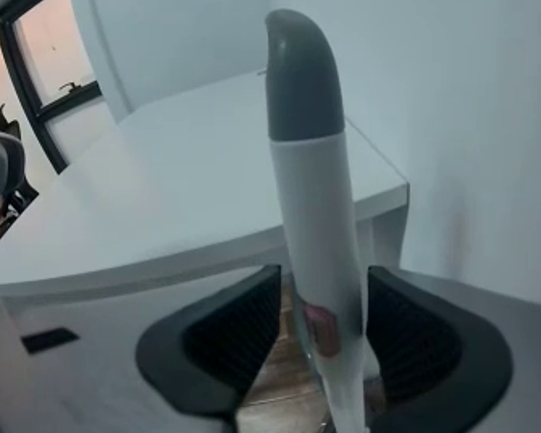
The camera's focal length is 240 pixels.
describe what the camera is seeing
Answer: A long white object with a grey rounded end stands upright between two black gripper fingers, with a white tabletop and pale walls behind it and part of a dark-framed window at the upper left.
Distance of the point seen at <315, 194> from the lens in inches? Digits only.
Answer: 2.6
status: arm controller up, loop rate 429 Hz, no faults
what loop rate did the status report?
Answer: It reported 429 Hz.
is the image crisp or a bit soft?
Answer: It's a bit soft, with blurry details.
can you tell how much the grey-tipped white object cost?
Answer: No, the photo doesn't show what it cost.
